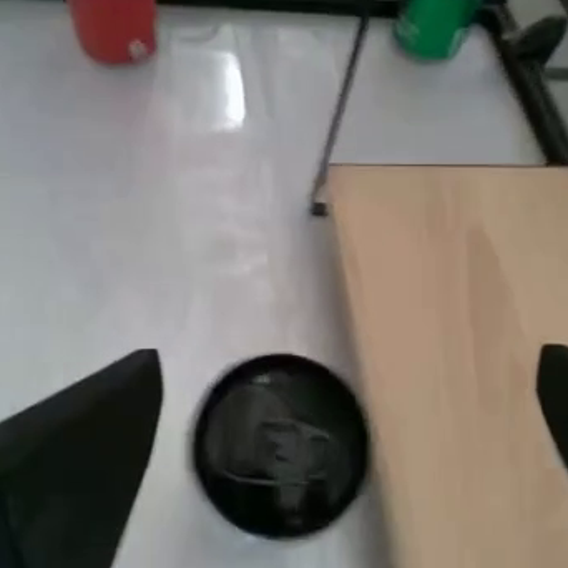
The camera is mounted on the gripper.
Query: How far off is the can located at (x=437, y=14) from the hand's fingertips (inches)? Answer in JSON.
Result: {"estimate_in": 17.3}
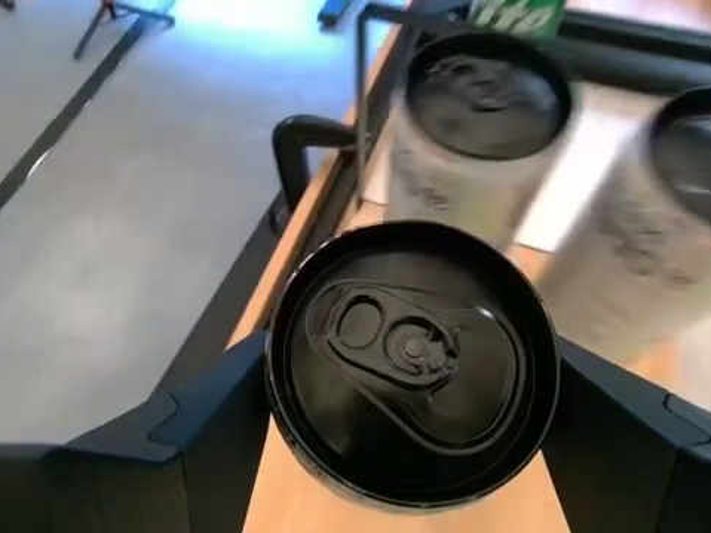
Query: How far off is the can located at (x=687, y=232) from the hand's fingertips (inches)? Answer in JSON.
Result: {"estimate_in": 3.6}
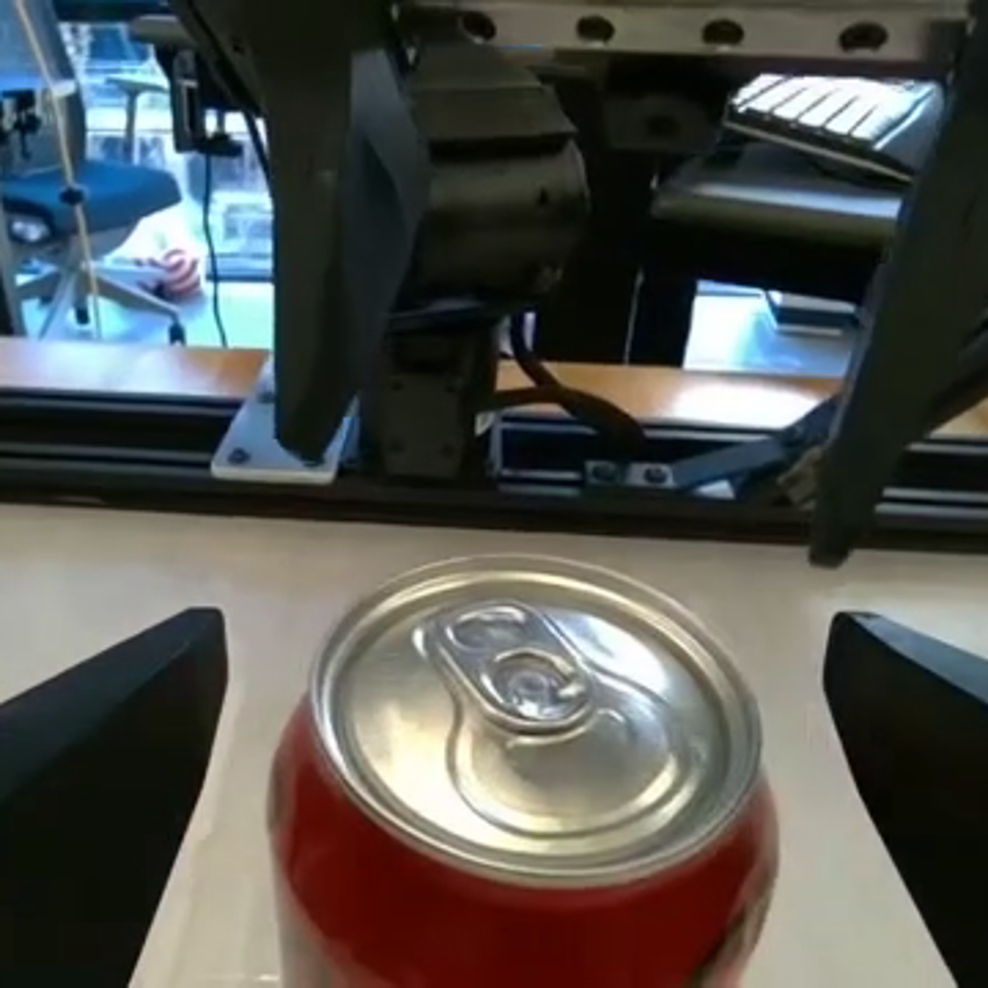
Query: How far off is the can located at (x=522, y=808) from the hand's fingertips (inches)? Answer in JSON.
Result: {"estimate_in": 0.9}
